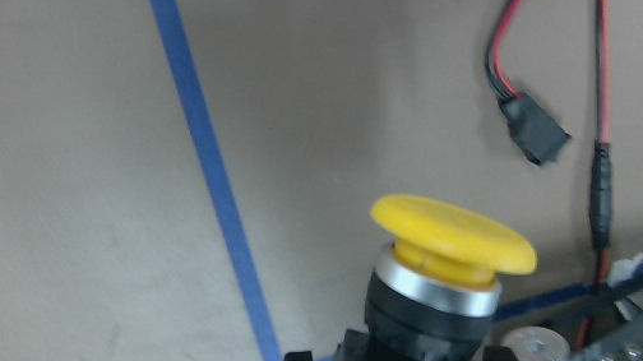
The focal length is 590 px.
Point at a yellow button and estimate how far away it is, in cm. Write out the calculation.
Location: (447, 244)
Edges: (375, 219), (531, 271)
Span in the image = sqrt((531 - 375)**2 + (271 - 219)**2) = 164 px
Real span ~ 4.0 cm
Depth = focal length * real span / span in the image = 590 * 4.0 / 164 = 14.4 cm
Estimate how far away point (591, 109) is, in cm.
29.6
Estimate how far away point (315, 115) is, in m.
0.27
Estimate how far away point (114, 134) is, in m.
0.26
